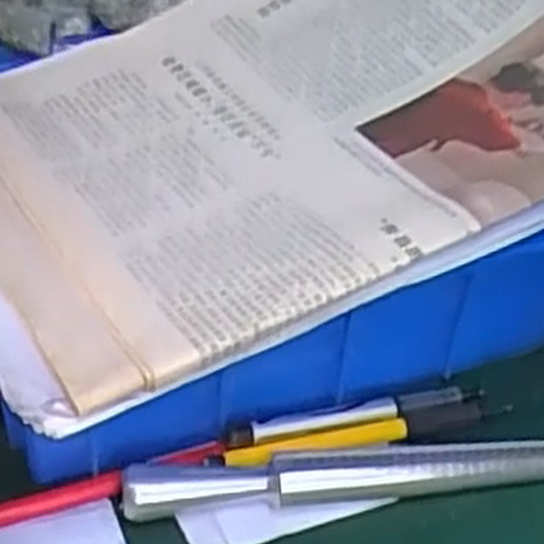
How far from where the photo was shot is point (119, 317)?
34.1 cm

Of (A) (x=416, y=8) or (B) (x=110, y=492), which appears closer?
(B) (x=110, y=492)

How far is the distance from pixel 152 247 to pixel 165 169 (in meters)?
0.050

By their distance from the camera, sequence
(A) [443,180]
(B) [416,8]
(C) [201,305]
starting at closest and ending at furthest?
(C) [201,305] < (A) [443,180] < (B) [416,8]

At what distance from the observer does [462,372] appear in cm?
46.9

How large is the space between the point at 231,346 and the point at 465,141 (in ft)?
0.468

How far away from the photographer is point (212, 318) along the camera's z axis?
34.1 cm

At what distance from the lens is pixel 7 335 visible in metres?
0.342

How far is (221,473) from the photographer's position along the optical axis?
400 millimetres

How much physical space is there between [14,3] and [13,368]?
2306mm

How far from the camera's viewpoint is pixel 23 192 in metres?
0.398

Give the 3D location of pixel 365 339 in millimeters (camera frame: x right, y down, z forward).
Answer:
(39, 28, 422)

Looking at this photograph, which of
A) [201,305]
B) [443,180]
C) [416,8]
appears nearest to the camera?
[201,305]

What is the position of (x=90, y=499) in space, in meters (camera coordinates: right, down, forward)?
(-0.074, 0.092, 0.399)

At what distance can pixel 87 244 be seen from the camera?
0.371 meters

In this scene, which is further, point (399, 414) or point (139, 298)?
point (399, 414)

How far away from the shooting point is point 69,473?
1.325 ft

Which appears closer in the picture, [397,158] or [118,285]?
[118,285]

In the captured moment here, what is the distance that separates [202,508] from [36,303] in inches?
4.36

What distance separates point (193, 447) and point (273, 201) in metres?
0.109

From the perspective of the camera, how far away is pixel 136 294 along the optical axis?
0.350 meters

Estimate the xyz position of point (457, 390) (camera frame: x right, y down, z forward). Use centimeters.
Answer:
(8.4, 5.4, 45.8)

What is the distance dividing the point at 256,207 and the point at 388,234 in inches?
2.19
